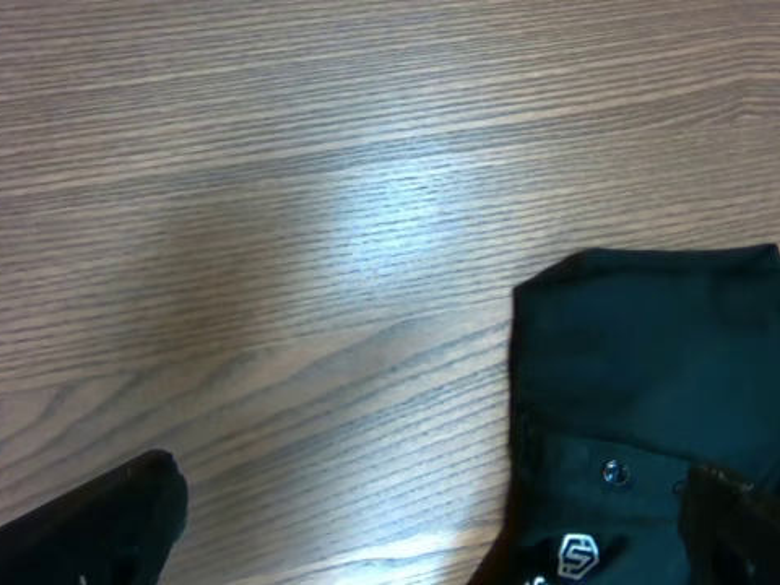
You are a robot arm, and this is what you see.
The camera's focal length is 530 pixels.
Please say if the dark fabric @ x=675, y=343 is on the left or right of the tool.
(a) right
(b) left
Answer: a
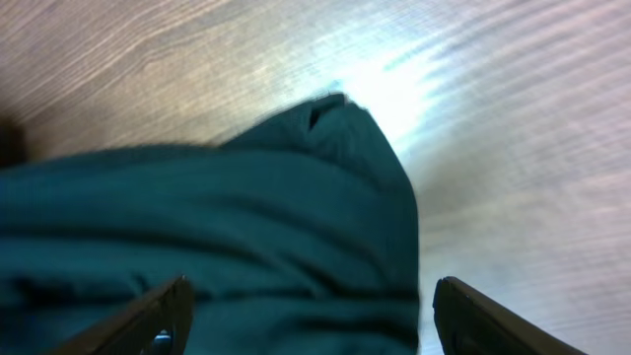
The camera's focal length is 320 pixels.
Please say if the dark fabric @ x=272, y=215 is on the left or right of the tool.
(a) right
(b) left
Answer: b
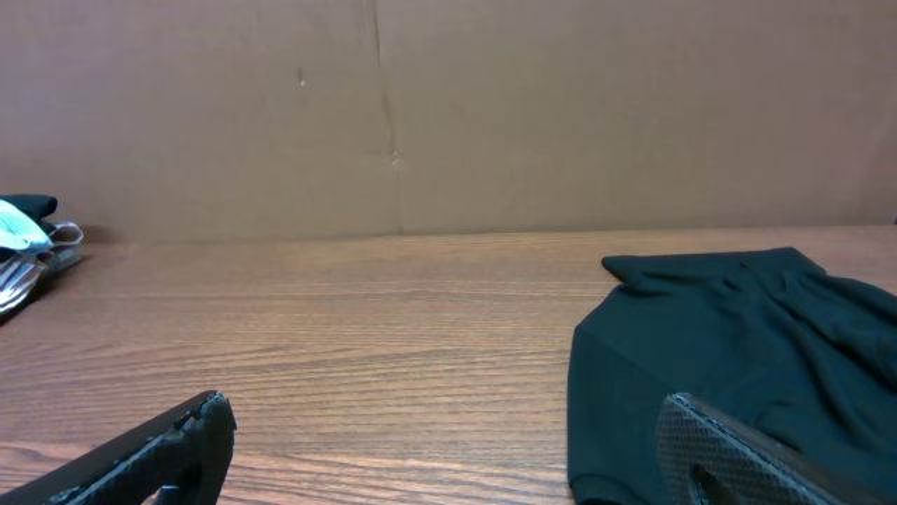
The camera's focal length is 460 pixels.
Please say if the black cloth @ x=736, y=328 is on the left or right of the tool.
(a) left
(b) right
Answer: b
